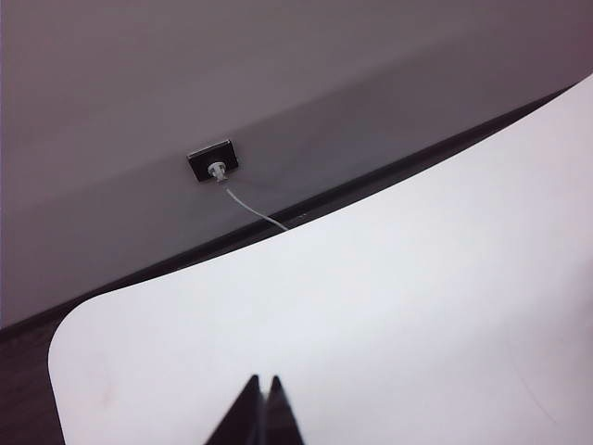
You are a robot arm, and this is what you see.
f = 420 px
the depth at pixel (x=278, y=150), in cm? Roughly 84.8 centimetres from the viewpoint.
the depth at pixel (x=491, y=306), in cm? Roughly 36.0 centimetres from the viewpoint.
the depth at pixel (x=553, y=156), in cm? Roughly 42.0 centimetres from the viewpoint.
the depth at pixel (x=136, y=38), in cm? Roughly 53.1 centimetres from the viewpoint.
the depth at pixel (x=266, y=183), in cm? Roughly 92.5 centimetres from the viewpoint.
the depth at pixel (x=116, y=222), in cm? Roughly 82.1 centimetres from the viewpoint.
